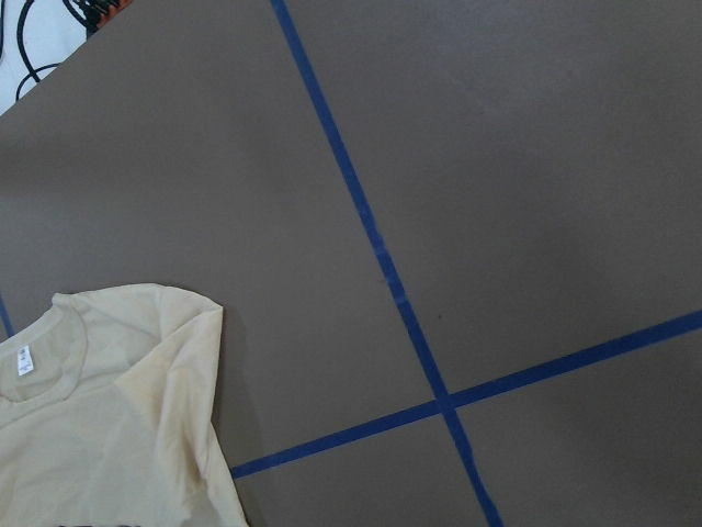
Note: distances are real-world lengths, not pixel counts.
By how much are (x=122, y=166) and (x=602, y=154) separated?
1.258 ft

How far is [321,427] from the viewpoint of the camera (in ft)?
1.28

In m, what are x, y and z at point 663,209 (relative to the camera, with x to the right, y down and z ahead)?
(0.183, -0.031, 0.299)

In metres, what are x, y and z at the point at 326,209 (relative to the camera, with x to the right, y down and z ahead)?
(-0.019, -0.039, 0.379)

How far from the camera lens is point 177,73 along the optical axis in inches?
16.62

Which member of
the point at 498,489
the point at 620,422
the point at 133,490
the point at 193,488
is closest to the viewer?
the point at 620,422

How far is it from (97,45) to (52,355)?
0.29 m

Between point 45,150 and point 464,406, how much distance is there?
443 millimetres

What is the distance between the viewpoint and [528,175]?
1.066ft

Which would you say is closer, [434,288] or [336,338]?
[434,288]

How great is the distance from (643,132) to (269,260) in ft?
0.88

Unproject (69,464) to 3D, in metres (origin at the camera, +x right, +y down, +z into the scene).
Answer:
(-0.273, 0.196, 0.489)

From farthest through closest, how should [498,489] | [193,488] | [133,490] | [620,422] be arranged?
[133,490] > [193,488] > [498,489] > [620,422]

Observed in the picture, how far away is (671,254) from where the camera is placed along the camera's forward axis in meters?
0.30

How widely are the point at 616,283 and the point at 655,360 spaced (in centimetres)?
5.1

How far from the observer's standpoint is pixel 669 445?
0.999 ft

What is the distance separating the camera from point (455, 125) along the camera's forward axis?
1.116 ft

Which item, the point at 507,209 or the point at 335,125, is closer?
the point at 507,209

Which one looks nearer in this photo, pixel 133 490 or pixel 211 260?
pixel 211 260

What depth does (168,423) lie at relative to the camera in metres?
0.40

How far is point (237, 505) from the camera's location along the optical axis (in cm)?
41.7

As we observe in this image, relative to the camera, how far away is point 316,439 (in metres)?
0.39
